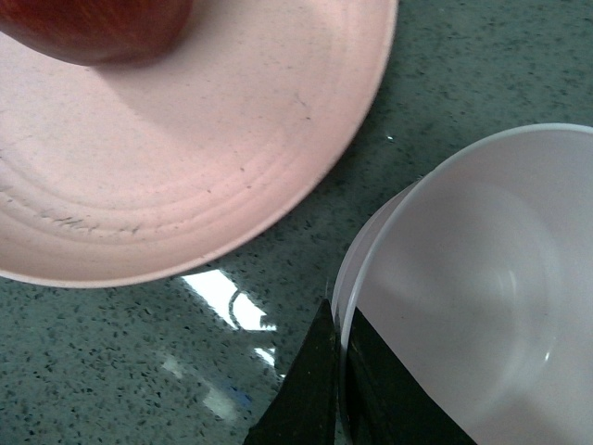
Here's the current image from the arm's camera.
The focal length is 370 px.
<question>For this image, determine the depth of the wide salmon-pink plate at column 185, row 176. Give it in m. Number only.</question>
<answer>0.160</answer>
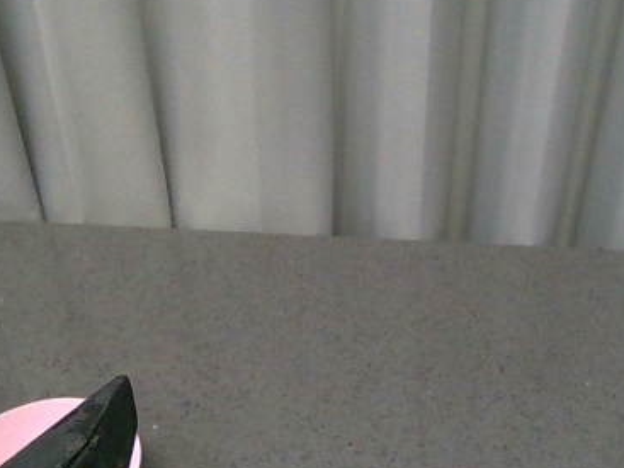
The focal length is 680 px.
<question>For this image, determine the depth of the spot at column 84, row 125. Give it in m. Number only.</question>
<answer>0.681</answer>
